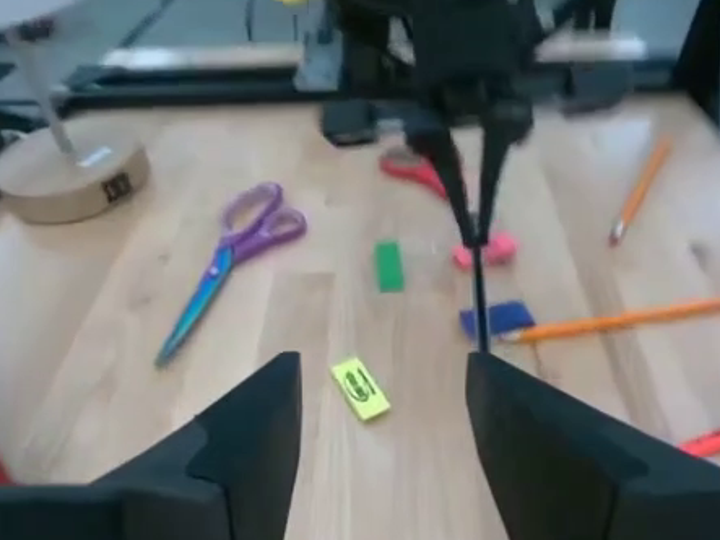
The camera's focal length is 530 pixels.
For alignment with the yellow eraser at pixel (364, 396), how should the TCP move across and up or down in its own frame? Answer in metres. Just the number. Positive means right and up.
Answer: (0.005, -0.122)
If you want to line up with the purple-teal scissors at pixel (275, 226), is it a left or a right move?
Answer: left
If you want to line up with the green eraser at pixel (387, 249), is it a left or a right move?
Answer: right
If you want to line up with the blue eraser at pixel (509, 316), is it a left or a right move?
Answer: right
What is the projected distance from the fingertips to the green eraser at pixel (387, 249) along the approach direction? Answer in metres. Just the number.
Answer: 0.315
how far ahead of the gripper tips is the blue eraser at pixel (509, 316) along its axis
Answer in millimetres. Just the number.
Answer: 244
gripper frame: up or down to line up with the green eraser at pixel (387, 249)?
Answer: down
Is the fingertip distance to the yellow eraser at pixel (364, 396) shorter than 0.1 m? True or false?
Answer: false
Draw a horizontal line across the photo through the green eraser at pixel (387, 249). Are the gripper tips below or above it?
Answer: below
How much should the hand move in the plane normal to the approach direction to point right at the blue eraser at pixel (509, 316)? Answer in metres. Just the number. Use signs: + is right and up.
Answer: (0.109, -0.090)
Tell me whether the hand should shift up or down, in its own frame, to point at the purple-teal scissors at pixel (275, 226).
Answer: down
